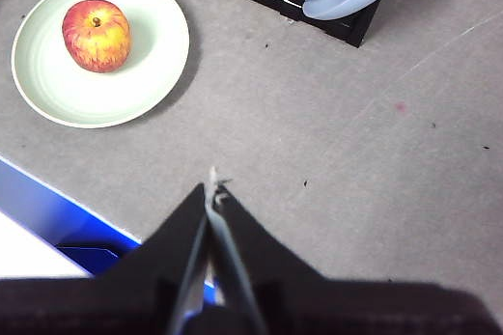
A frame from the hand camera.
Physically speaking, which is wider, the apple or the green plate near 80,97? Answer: the green plate
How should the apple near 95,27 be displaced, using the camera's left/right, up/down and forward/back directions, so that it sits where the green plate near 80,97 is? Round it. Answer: 3 centimetres to the left, 7 centimetres down, 4 centimetres forward
